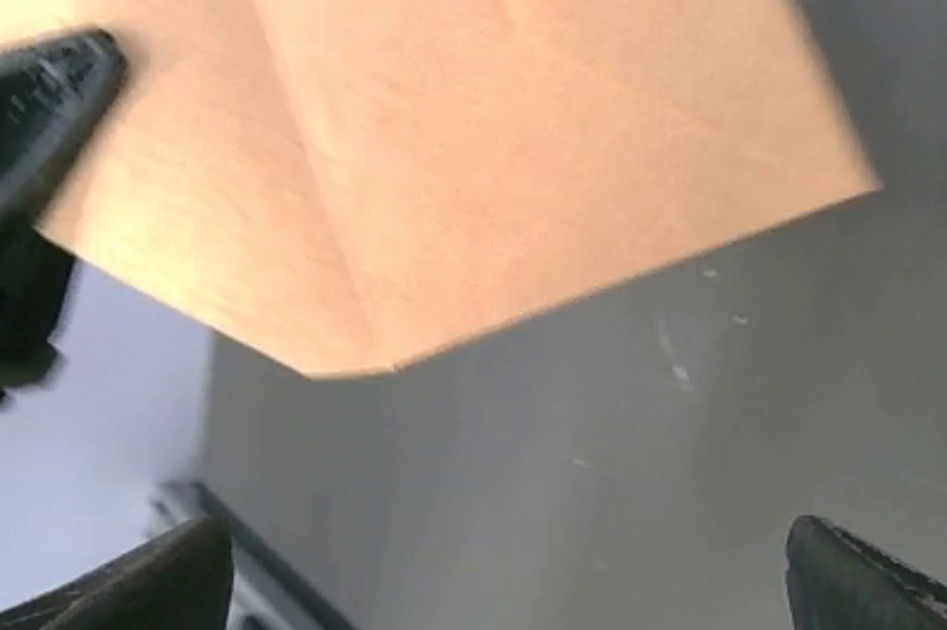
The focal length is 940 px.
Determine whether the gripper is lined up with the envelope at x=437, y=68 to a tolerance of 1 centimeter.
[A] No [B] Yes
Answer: [A] No
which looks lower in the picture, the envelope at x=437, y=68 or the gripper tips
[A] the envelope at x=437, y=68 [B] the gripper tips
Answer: [B] the gripper tips
